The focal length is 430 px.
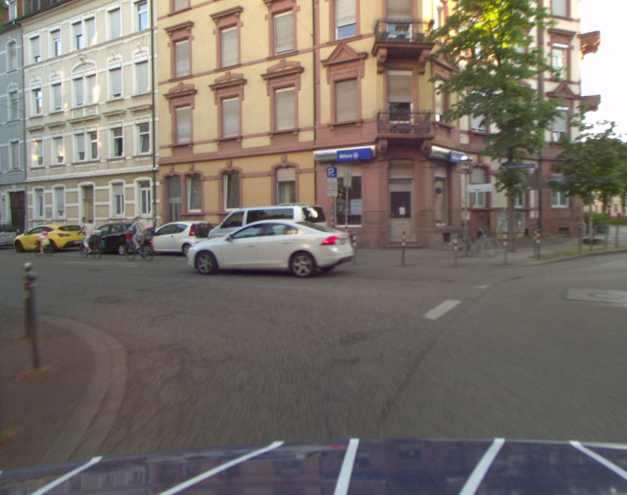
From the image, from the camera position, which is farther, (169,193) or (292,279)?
(169,193)

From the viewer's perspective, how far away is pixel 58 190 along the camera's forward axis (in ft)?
100

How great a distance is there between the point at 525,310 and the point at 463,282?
2.98 metres

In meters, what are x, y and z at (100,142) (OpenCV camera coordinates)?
(-12.94, -6.48, 27.54)

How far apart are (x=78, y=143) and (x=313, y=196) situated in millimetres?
18221

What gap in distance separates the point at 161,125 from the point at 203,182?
4.55 meters

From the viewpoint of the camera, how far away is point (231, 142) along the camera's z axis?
2191 cm

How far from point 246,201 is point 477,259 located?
1178 centimetres

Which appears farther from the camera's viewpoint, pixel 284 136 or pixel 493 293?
pixel 284 136

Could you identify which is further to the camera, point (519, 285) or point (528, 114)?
point (528, 114)

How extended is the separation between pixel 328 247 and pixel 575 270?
24.2 ft

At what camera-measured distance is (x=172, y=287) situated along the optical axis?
1054 centimetres

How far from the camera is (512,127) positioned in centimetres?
1398

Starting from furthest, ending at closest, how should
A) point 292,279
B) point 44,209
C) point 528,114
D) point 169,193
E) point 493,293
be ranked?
point 44,209, point 169,193, point 528,114, point 292,279, point 493,293

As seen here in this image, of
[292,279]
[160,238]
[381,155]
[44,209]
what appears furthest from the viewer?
[44,209]

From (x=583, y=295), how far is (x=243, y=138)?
17.2 m

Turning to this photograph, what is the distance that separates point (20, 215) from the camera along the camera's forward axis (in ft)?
109

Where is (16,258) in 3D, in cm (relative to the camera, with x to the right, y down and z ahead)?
(-1317, 45, 2078)

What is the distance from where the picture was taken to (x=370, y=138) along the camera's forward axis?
17.6 meters

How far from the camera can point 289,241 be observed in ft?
35.5

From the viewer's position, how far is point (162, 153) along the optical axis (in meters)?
24.6

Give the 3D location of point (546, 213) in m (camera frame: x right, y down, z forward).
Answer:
(13.22, -1.91, 22.99)

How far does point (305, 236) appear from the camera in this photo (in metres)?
10.7
